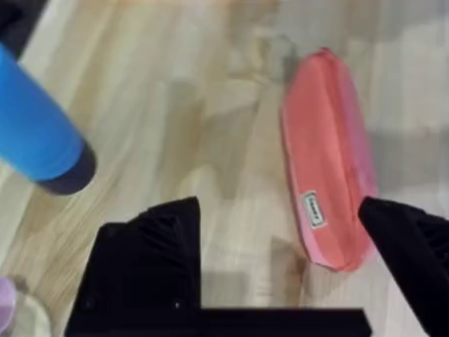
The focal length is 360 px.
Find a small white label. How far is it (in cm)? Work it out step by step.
Location: (314, 212)
Edge pixels: (307, 193), (320, 226)
Size in pixels = √((320 − 307)² + (226 − 193)²) = 35 px
Real size ≈ 3.6 cm
Distance from the camera = focal length × real size ÷ size in pixels = 360 × 3.6 ÷ 35 = 37.0 cm
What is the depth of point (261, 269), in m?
0.390
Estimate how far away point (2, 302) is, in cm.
33.7
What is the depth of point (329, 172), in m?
0.347
